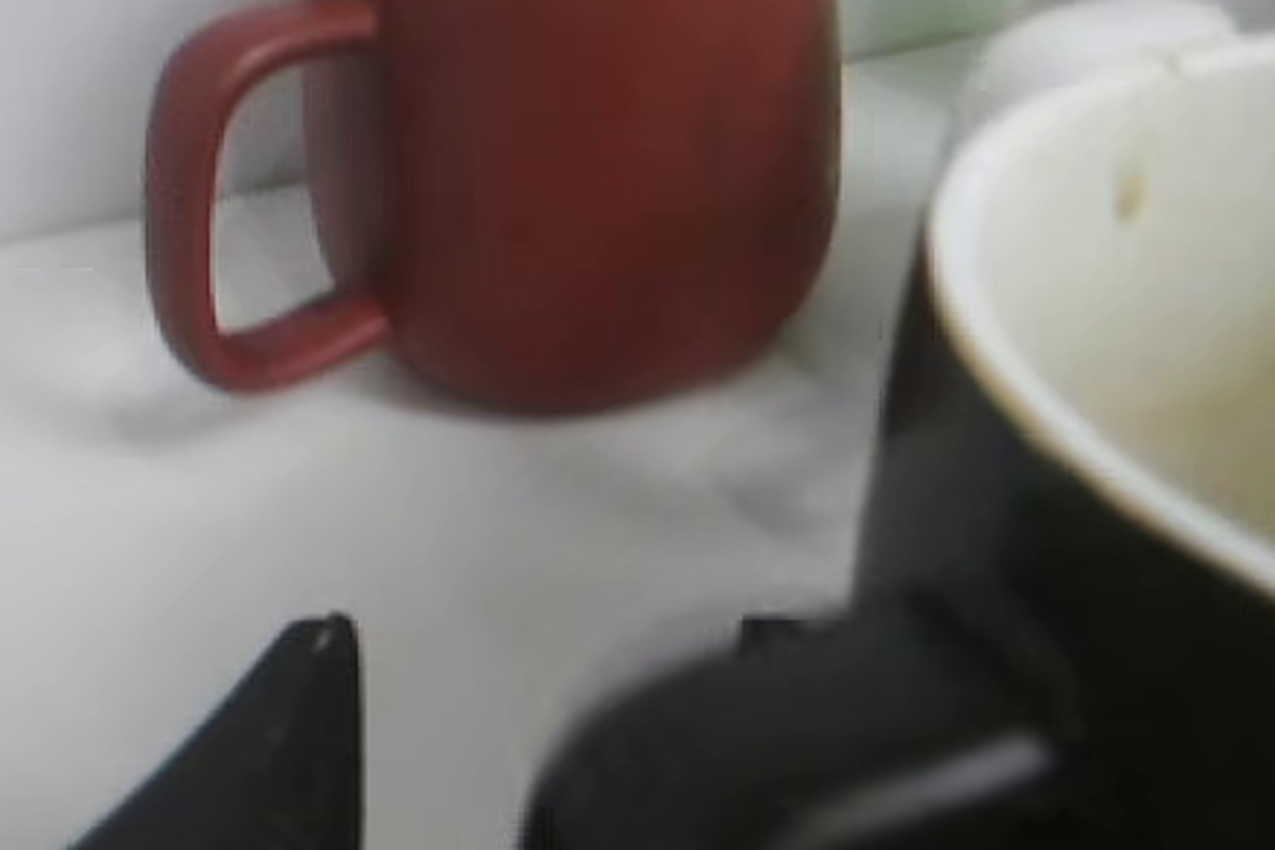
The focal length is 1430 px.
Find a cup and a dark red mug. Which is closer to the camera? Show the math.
Cup: pixel (1133, 656), depth ≈ 7.4 cm
Dark red mug: pixel (572, 123), depth ≈ 19.8 cm
Compare the depths: 7.4 < 19.8
Closer: cup
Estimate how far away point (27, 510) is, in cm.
21.4
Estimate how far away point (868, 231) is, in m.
0.277
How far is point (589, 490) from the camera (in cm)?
20.9
